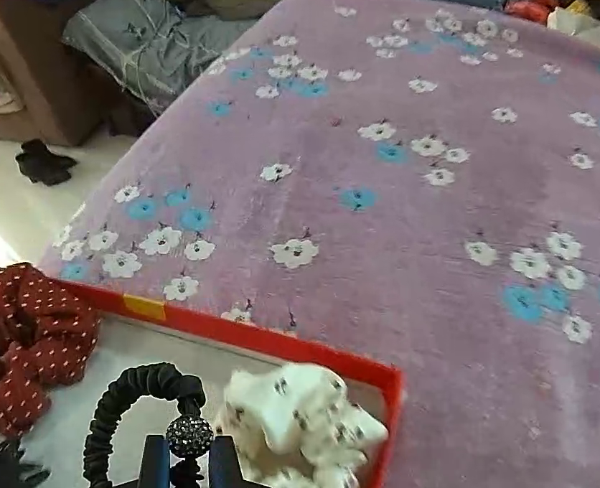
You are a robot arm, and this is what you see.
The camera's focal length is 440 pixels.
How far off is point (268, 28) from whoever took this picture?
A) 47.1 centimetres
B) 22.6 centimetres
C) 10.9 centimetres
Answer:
A
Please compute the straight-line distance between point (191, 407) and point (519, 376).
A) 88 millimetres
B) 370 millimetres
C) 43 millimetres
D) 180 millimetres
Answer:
D
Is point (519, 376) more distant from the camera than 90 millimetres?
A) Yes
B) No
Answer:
A
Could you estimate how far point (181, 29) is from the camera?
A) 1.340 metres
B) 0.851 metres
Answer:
A
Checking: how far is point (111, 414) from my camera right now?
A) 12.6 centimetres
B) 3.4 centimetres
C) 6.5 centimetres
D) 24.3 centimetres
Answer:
A
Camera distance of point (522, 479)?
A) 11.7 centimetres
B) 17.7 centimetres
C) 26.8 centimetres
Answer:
B
